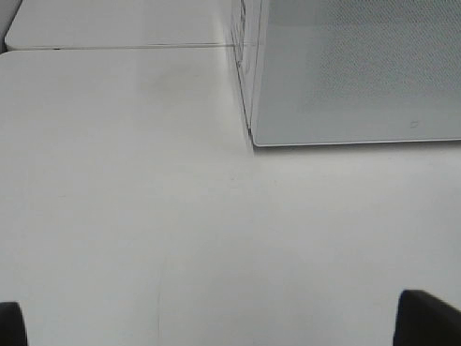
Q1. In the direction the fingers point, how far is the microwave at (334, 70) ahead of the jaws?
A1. 37.5 cm

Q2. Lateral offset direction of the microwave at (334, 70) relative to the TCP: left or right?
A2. Right

